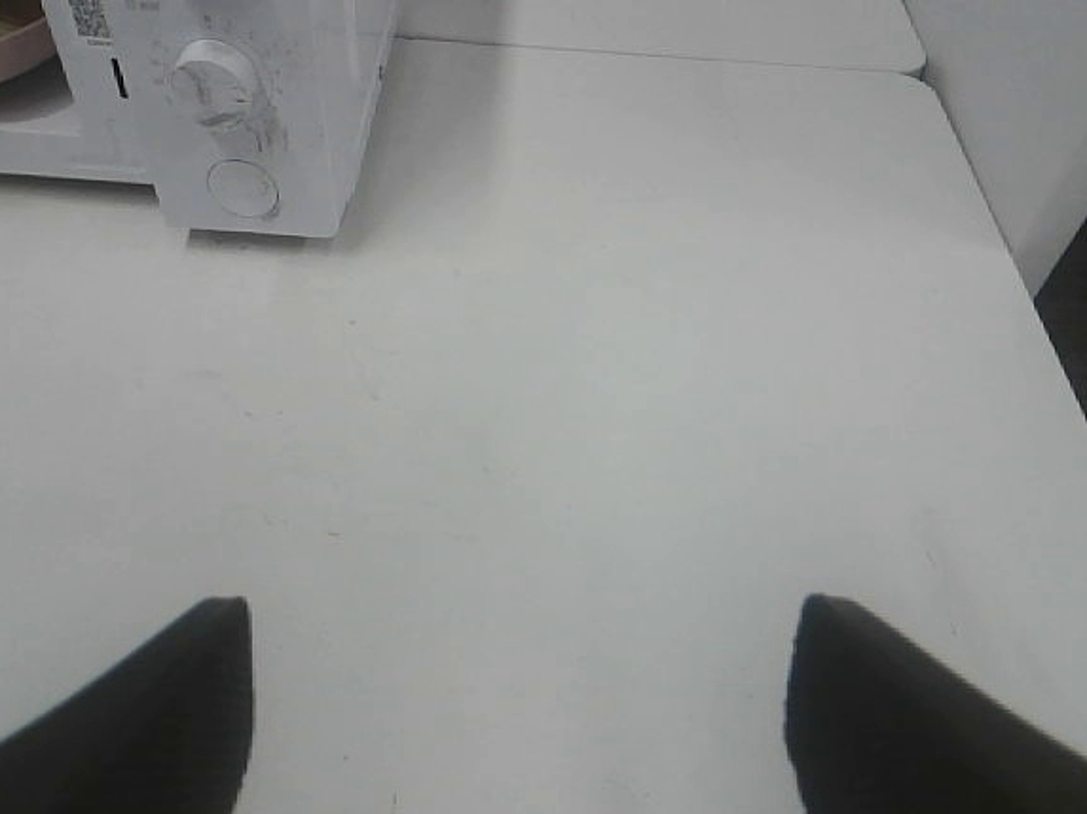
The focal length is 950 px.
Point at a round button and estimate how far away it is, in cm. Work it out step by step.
Pixel: (245, 190)
Edges: (209, 188), (277, 188)
Apparent size = 277 - 209 = 68 px
Physical size ~ 3.5 cm
Depth = focal length * physical size / apparent size = 950 * 3.5 / 68 = 48.9 cm
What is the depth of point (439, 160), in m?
0.596
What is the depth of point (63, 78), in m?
0.546
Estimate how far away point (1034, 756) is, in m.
0.082
